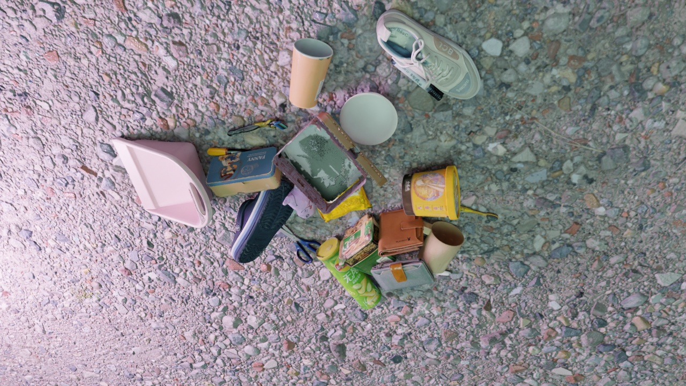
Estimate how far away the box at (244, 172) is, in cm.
112.7
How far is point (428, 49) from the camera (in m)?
0.882
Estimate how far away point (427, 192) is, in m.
1.033
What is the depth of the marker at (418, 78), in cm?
98.9
